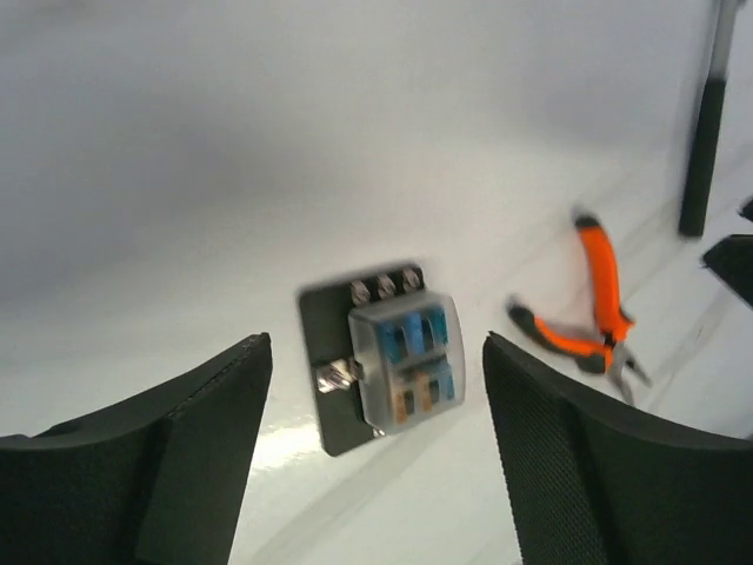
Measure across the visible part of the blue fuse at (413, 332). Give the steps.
Actual span ≈ 1.9 cm
Edges: (412, 313), (416, 353)
Span in pixels = √((416 − 412)² + (353 − 313)²) = 40 px
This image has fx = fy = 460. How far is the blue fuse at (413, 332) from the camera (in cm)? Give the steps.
Distance from the camera = focal length × actual span / span in pixels = 460 × 1.9 / 40 = 21.9 cm
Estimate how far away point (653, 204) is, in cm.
36.4
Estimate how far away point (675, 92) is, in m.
0.36
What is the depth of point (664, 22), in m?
0.35
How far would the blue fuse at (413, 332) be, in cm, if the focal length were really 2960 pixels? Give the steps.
Distance from the camera = focal length × actual span / span in pixels = 2960 × 1.9 / 40 = 140.6 cm
